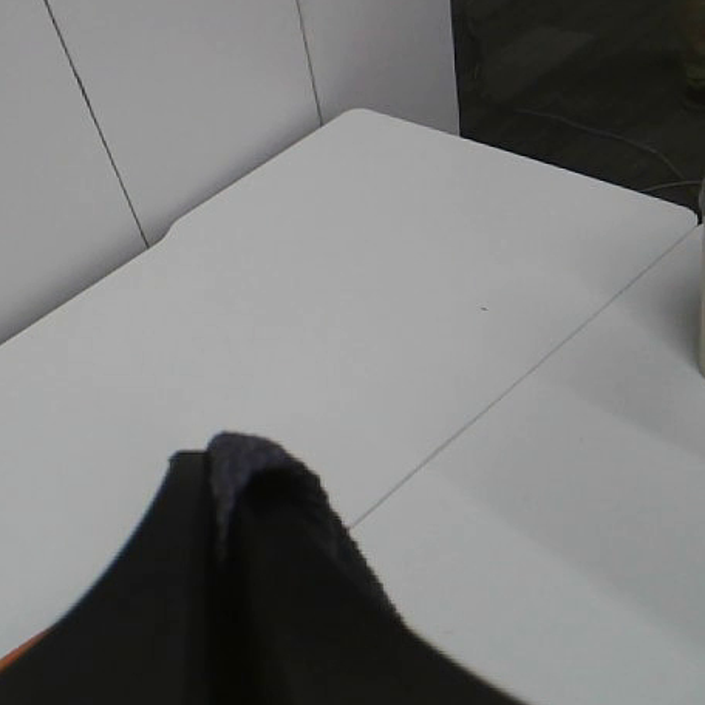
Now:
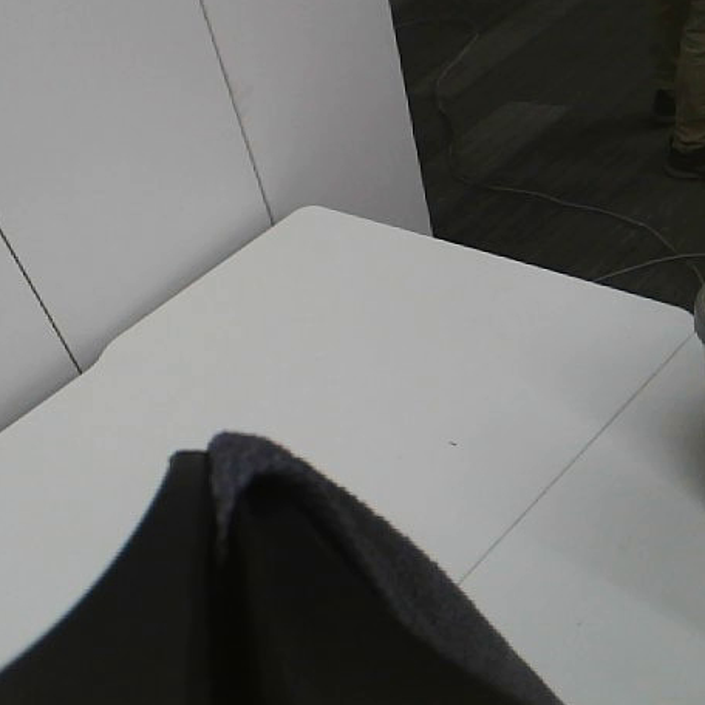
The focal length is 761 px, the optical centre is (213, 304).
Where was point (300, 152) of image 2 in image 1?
[352, 58]
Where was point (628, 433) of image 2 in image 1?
[632, 305]
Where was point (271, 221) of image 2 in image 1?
[321, 121]
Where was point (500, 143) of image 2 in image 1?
[525, 66]
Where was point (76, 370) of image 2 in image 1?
[144, 244]
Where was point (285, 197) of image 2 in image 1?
[335, 100]
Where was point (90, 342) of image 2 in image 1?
[159, 219]
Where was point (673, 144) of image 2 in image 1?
[691, 77]
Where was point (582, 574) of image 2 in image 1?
[585, 405]
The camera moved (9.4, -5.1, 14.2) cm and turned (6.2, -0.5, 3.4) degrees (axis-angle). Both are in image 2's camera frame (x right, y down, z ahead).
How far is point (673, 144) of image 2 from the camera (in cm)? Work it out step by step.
In image 1: (691, 77)
Lens distortion: small
Corrected for the turn = (691, 77) rotated by (-6.2, 0.5, -3.4) degrees = (675, 136)
Parallax in y = 136 - 144 = -8 px, too small to triangulate
Estimated depth ~ 225.6 cm
